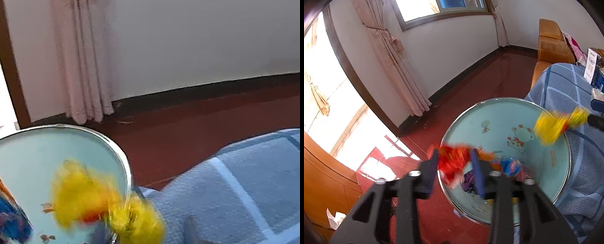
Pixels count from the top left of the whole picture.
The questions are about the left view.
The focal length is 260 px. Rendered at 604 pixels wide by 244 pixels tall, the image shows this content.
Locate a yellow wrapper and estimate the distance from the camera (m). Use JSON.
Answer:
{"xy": [102, 202], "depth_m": 0.125}

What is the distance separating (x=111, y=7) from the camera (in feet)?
3.539

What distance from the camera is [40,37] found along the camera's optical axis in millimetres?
992

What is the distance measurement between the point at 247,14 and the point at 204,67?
1.408 ft

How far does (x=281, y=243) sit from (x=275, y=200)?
42mm

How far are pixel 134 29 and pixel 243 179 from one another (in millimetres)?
1090

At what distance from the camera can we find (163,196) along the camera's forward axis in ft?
0.676

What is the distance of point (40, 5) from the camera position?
0.918 meters

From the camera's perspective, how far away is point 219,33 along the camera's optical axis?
1386 mm

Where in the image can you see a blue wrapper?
(14, 214)

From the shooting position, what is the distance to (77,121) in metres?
1.138

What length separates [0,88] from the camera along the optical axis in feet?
6.105

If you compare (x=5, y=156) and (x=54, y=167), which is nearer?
(x=5, y=156)

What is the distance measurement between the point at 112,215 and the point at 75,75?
3.253 ft

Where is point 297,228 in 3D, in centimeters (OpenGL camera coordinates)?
(12.4, -8.3, -17.8)

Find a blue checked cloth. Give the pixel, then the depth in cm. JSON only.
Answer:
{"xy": [272, 187], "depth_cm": 21.2}

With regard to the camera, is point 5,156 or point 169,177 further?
point 169,177

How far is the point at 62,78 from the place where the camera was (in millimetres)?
1122

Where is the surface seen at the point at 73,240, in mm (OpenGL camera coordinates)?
(-127, -194, -388)

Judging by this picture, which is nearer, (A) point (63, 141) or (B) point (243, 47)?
(A) point (63, 141)
